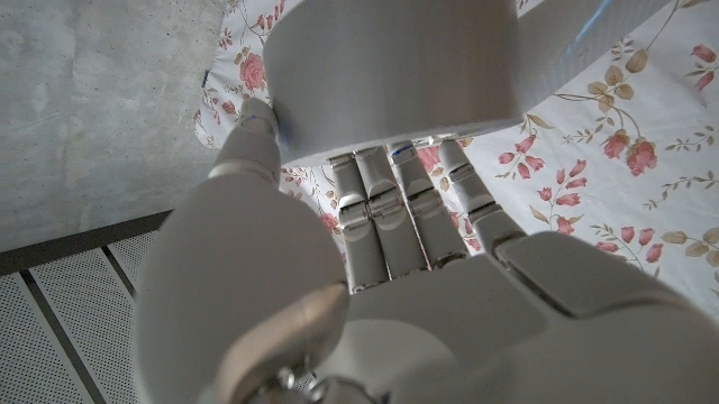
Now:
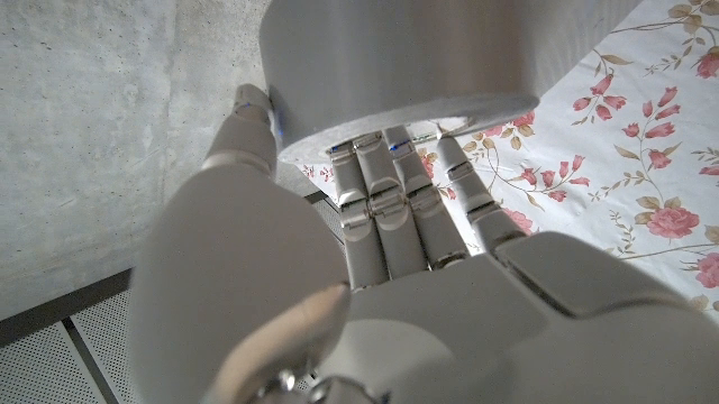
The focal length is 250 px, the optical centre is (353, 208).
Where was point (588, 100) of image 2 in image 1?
[512, 156]
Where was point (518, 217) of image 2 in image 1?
hidden
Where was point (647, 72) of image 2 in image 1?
[564, 140]
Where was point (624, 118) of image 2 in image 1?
[540, 180]
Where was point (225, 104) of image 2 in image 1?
[156, 77]
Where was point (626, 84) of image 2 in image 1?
[545, 148]
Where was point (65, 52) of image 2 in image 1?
out of view
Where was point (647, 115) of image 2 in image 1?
[560, 182]
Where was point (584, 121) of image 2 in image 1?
[506, 176]
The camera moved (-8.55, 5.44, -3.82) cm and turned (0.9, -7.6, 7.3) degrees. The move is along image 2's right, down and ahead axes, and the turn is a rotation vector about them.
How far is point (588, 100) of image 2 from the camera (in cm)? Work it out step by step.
Same point in image 1: (512, 156)
Lens distortion: small, but non-square pixels can throw off triangulation
Depth ≈ 40.0 cm
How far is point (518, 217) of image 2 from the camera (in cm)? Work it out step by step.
Same point in image 1: hidden, so can't triangulate
Depth ≈ 48.5 cm
